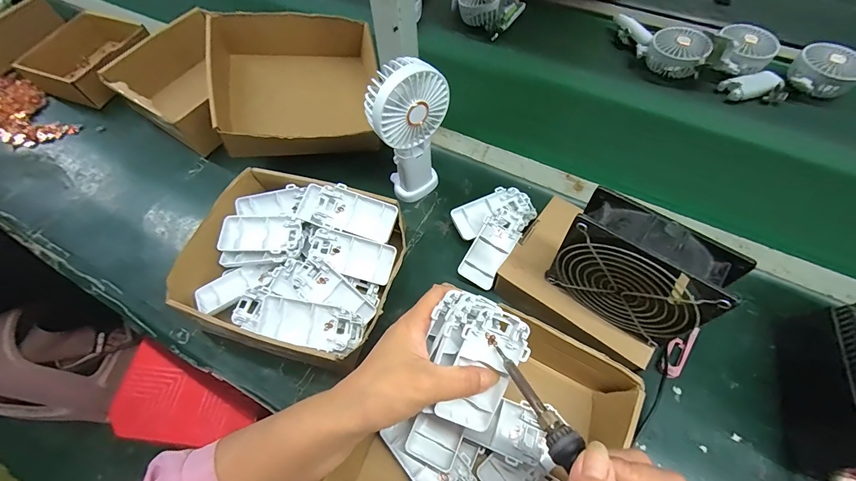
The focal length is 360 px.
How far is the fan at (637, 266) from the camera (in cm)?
31.6
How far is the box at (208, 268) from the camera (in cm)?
42.2
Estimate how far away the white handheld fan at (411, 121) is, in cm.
42.8
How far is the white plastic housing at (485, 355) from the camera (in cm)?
28.1
